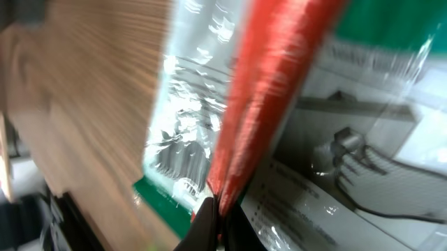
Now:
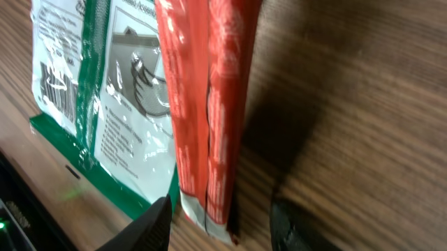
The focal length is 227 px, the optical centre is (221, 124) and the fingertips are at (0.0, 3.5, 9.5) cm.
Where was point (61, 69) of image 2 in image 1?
[191, 134]
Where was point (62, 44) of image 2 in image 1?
[200, 107]
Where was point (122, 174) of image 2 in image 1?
out of view
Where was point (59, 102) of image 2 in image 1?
[178, 169]
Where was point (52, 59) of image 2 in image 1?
[179, 122]
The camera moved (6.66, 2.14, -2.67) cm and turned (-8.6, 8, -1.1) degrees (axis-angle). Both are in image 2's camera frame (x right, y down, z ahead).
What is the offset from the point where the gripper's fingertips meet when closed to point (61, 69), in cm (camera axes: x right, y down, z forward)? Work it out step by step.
Same point in image 1: (191, 134)
Lens distortion: small
Corrected for the turn = (191, 134) rotated by (8.6, -8, 1.1) degrees = (158, 99)
Parallax in x = 158 − 61 = 97 px
Pixels from centre = 158 − 221 = -63 px
Depth = (focal length × move right − pixels from centre × move ahead) / parallax = (227 × 6.66 − (-63) × (-2.67)) / 97 = (1511.82 − 168.21) / 97 = 1343.61 / 97 = 13.9 cm
Right of the camera ≈ -10.0 cm
Down from the camera ≈ -3.4 cm
From the fingertips = (right, down, depth) − fingertips = (-10.0, -3.4, 13.9) − (0.0, 3.5, 9.5) = (-10.0, -6.9, 4.4) cm
Between the fingers? no
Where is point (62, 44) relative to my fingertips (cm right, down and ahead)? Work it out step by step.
Same point in image 1: (200, 107)
Lens distortion: small
Corrected for the turn = (200, 107) rotated by (8.6, -8, 1.1) degrees = (167, 70)
Parallax in x = 167 − 62 = 105 px
Pixels from centre = 167 − 221 = -54 px
Depth = (focal length × move right − pixels from centre × move ahead) / parallax = (227 × 6.66 − (-54) × (-2.67)) / 105 = (1511.82 − 144.18) / 105 = 1367.64 / 105 = 13.0 cm
Right of the camera = (x − centre x) × depth / focal length = (62 − 221) × 13.0 / 227 = -9.1 cm
Down from the camera = (y − centre y) × depth / focal length = (44 − 124) × 13.0 / 227 = -4.6 cm
From the fingertips = (right, down, depth) − fingertips = (-9.1, -4.6, 13.0) − (0.0, 3.5, 9.5) = (-9.1, -8.1, 3.5) cm
Between the fingers? no
